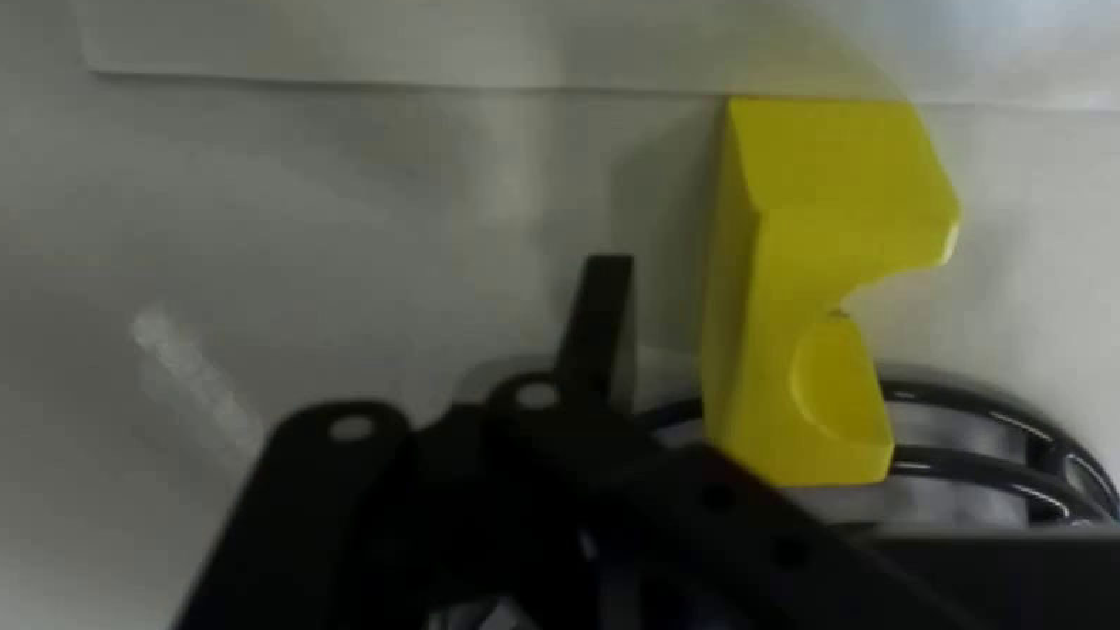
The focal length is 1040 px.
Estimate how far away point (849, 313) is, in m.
0.195
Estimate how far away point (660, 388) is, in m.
0.202
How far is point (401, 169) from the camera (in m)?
0.164
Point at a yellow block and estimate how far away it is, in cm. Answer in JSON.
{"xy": [837, 212], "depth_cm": 14.6}
